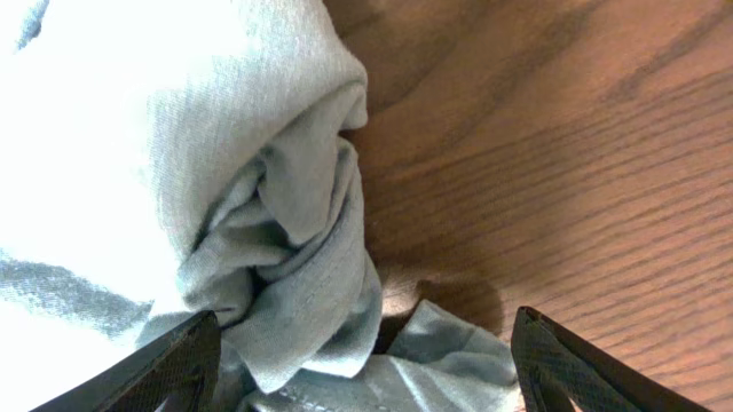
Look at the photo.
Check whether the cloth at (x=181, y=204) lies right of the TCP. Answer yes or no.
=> No
